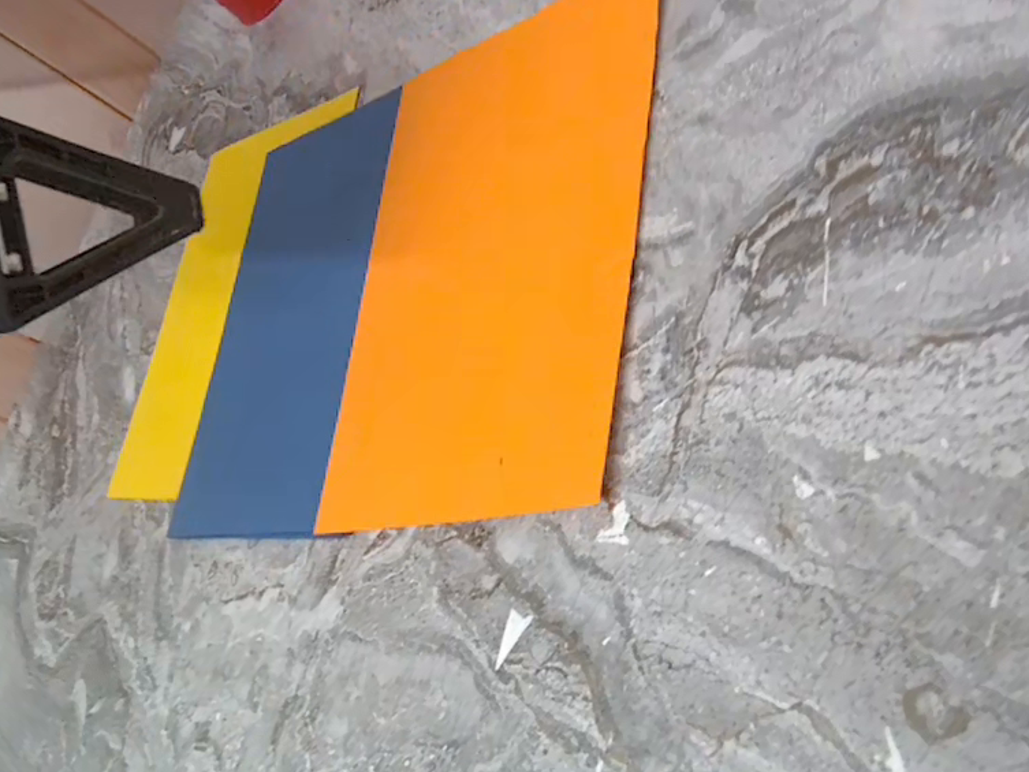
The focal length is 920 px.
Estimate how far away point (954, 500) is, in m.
0.22
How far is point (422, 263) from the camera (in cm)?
39.9
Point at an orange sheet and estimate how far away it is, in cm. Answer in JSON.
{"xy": [506, 230], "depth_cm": 36.8}
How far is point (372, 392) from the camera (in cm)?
39.5
